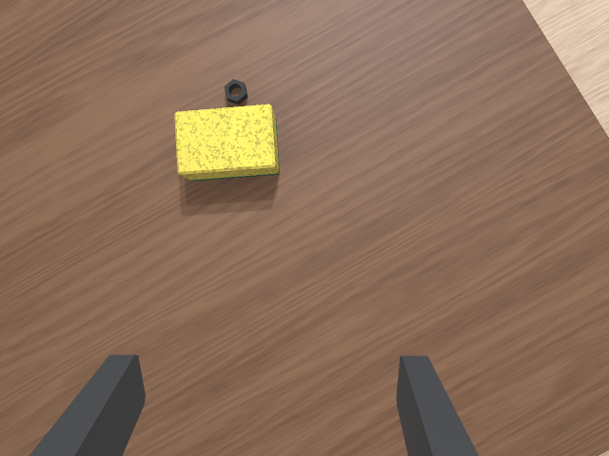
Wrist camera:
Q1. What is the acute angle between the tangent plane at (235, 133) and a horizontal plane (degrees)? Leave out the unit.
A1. 0

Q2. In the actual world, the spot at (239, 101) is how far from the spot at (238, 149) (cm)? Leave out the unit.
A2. 6

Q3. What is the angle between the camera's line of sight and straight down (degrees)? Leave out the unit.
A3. 4

